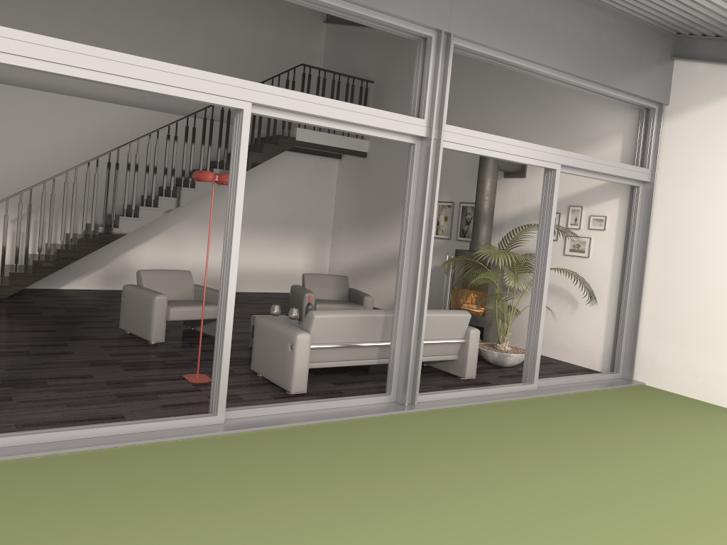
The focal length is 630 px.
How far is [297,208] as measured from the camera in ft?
39.6

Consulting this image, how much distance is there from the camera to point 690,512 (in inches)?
143

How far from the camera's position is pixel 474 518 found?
3.29m

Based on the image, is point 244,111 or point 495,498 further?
point 244,111

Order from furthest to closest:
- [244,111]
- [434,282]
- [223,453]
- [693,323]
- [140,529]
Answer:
[434,282], [693,323], [244,111], [223,453], [140,529]

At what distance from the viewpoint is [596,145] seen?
761 centimetres

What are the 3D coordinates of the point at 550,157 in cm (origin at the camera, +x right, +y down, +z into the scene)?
(177, -85, 594)

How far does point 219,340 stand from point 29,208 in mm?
5743

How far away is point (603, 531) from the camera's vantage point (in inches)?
129

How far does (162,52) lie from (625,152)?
26.9ft

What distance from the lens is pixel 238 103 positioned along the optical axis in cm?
418

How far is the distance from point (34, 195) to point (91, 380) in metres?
5.55

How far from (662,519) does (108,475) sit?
10.0 ft

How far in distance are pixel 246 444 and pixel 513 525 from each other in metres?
1.72

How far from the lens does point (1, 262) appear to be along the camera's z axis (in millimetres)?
8548

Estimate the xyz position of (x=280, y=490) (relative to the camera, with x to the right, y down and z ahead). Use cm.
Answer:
(-45, 131, 340)

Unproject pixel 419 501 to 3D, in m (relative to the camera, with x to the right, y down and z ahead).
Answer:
(0.30, 1.38, 3.43)

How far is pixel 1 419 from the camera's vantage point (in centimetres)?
406

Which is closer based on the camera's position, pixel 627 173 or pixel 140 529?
pixel 140 529

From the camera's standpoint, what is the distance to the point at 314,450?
404cm

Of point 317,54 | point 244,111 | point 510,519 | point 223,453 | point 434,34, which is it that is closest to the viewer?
point 510,519

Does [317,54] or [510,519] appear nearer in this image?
[510,519]

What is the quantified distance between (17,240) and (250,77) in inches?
219
